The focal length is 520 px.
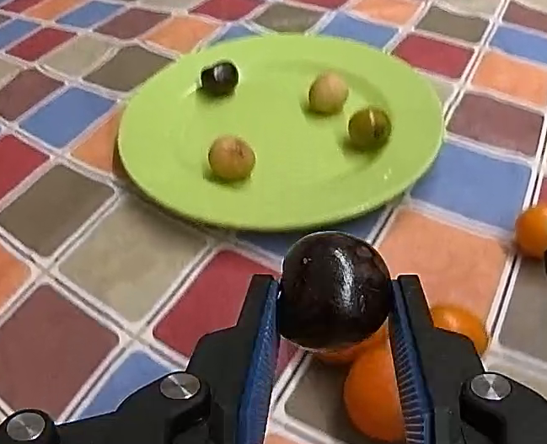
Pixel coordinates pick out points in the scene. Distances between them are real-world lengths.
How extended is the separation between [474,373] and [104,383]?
192 millimetres

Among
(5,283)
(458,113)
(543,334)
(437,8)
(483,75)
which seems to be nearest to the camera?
(543,334)

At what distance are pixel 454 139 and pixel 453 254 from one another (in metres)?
0.105

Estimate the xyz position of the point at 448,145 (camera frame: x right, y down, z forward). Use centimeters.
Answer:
(11.8, -5.1, 33.4)

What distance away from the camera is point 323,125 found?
0.351m

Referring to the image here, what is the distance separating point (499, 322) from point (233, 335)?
18.2cm

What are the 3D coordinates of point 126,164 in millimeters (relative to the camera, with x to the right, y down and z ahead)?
(-91, -33, 310)

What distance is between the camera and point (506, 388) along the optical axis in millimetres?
77

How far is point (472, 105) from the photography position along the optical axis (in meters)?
0.367

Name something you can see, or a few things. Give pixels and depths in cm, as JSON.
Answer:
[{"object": "worktop", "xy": [20, 260], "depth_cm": 28.7}]

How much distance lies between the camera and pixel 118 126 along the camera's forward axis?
1.230ft

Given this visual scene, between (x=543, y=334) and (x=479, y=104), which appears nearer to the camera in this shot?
(x=543, y=334)

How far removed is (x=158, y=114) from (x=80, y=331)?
16.9cm

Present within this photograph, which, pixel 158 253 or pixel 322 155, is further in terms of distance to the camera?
pixel 322 155

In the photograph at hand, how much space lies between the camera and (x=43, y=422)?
7.5cm

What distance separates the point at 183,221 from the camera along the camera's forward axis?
11.92 inches

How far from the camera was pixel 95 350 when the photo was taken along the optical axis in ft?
0.801

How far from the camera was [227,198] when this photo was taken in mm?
294
